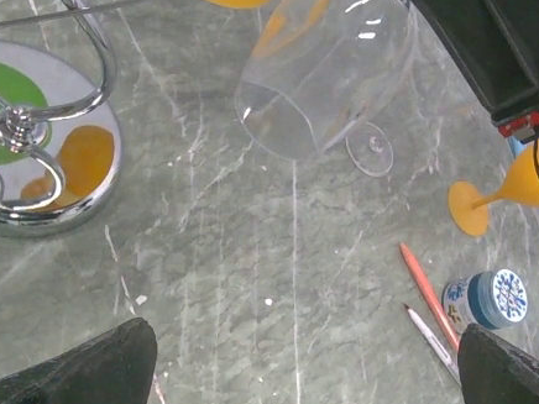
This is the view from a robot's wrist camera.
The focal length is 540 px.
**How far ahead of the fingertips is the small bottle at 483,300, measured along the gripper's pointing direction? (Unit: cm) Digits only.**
24.7

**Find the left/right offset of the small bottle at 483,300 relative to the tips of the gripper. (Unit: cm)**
16.8 to the right

